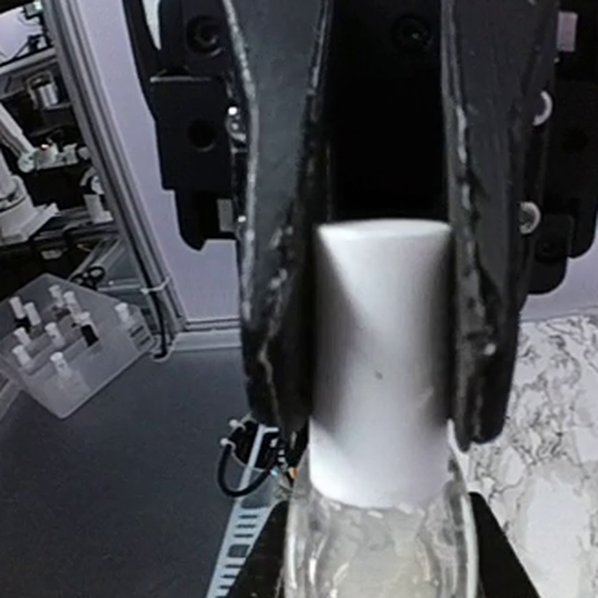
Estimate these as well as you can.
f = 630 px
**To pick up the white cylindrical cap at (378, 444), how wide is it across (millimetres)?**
14 millimeters

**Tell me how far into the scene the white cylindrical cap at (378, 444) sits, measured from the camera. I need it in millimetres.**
63 millimeters

